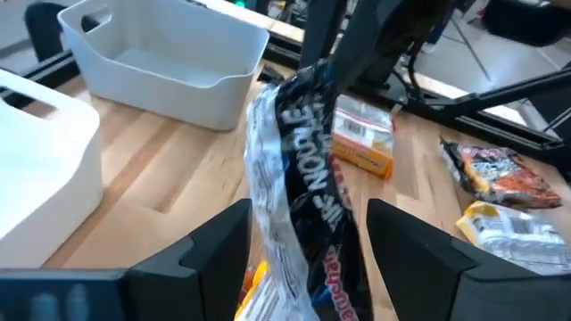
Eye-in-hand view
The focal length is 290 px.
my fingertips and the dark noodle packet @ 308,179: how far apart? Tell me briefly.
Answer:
The distance separating the dark noodle packet @ 308,179 from the fingertips is 16 millimeters.
